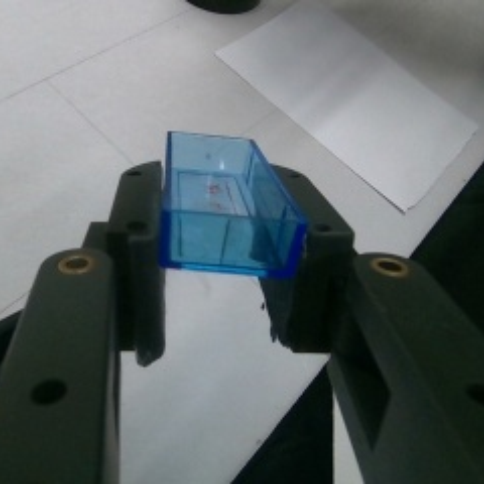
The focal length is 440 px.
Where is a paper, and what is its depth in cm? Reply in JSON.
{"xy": [353, 97], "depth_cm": 27.3}
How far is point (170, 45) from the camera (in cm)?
26.4
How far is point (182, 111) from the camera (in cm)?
24.1
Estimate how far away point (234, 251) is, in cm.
9.2
